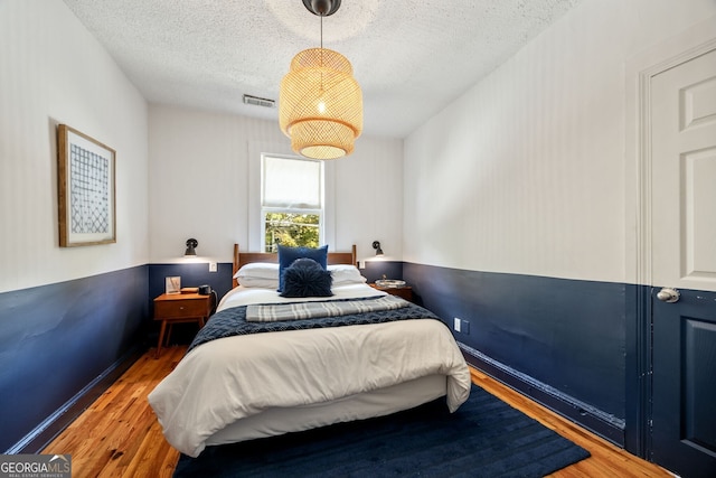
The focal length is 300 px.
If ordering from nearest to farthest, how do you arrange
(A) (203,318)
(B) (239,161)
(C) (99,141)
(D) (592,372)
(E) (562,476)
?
(E) (562,476) < (D) (592,372) < (C) (99,141) < (A) (203,318) < (B) (239,161)

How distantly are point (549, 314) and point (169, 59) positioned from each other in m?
3.61

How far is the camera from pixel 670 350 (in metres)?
1.51

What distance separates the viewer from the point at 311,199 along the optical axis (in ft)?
12.8

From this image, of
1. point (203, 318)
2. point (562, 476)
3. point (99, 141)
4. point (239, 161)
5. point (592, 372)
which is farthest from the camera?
point (239, 161)

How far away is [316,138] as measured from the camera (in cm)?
201

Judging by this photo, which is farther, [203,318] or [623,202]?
[203,318]

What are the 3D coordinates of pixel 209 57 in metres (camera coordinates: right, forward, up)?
(-1.23, 2.46, 1.50)

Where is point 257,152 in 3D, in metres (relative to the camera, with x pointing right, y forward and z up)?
(-1.23, 3.64, 1.06)

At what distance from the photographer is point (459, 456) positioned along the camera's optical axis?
1619mm

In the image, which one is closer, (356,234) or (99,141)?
(99,141)

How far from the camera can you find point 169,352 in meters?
3.09

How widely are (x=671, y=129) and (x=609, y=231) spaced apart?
1.91ft

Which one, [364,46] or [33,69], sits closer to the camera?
[33,69]

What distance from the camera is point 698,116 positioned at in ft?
4.66

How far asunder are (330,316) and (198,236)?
227cm

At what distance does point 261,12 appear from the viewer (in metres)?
1.96

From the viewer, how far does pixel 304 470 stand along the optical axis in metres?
1.51

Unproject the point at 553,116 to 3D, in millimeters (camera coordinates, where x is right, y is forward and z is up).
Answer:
(1377, 2092, 860)

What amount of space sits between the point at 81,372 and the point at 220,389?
1.35m

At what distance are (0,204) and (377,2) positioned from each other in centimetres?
231

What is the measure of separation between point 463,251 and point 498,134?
1118 mm

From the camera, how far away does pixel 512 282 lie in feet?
7.95
